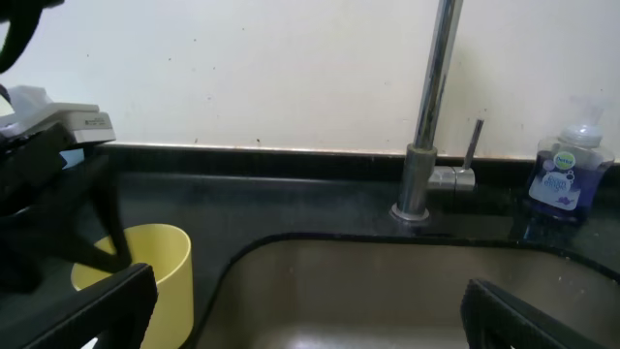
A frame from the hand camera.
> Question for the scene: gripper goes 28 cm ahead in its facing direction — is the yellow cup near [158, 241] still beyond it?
no
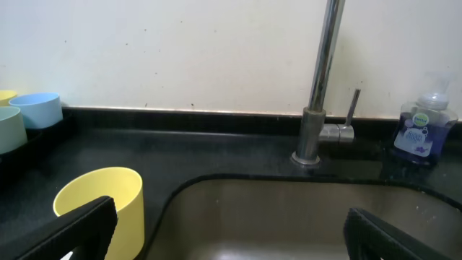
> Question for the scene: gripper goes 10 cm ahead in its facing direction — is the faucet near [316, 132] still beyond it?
yes
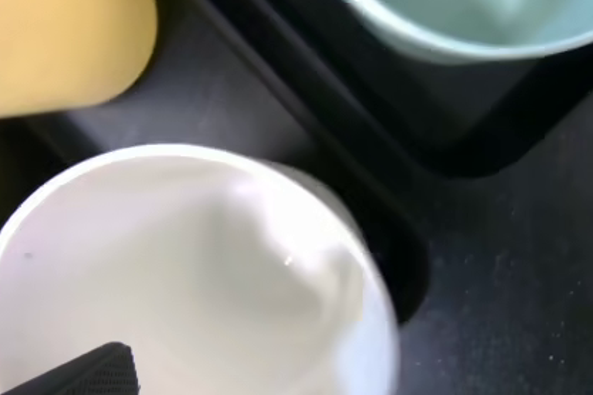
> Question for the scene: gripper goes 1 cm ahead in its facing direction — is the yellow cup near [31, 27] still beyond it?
yes
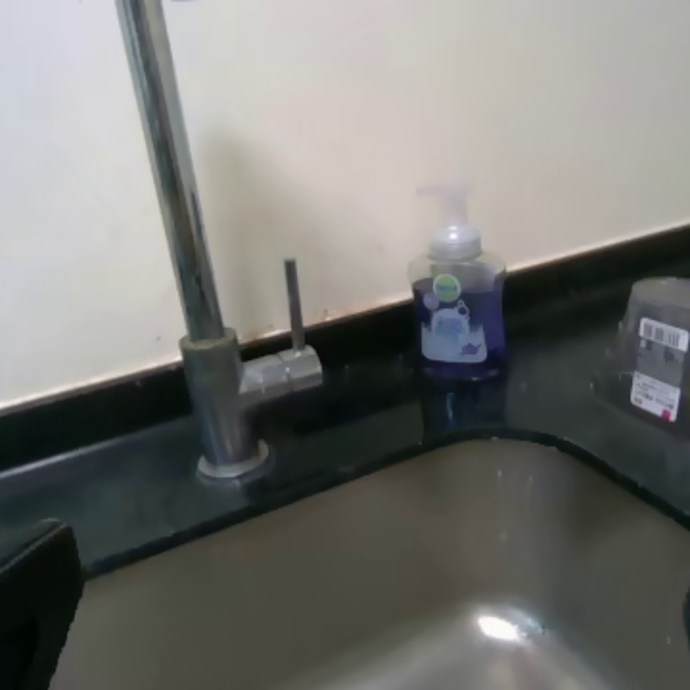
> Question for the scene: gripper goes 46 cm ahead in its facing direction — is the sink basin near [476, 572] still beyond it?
no
